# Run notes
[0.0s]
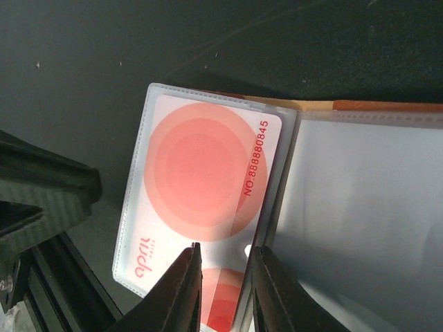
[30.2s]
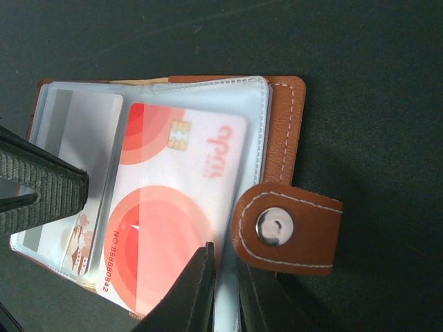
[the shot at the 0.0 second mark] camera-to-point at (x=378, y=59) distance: 0.09 m
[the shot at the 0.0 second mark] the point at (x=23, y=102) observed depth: 0.30 m
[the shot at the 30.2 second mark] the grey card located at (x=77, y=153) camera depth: 0.13 m
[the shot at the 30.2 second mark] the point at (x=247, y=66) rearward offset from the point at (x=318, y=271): 0.04 m
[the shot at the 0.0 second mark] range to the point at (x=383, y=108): 0.08 m
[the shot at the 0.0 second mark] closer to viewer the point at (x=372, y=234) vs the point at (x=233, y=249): The point at (x=372, y=234)
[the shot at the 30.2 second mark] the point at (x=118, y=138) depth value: 0.12 m
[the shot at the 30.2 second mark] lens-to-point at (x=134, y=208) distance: 0.11 m
